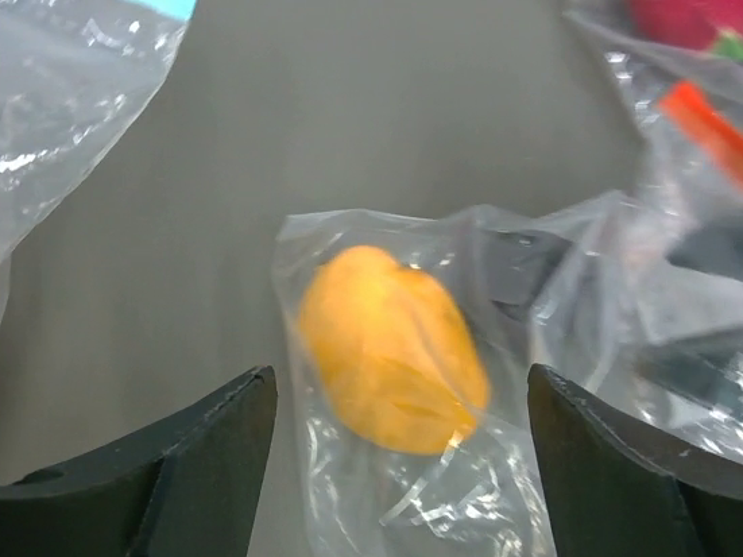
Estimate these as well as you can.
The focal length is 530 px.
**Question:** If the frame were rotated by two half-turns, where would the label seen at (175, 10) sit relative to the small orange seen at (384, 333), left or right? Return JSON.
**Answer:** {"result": "left"}

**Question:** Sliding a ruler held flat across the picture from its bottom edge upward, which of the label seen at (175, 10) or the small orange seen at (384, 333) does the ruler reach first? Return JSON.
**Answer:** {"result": "the small orange"}

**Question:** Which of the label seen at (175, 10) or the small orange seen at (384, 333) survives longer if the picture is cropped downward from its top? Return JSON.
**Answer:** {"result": "the small orange"}

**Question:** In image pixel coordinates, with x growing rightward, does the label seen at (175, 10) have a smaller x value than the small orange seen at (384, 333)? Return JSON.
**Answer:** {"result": "yes"}

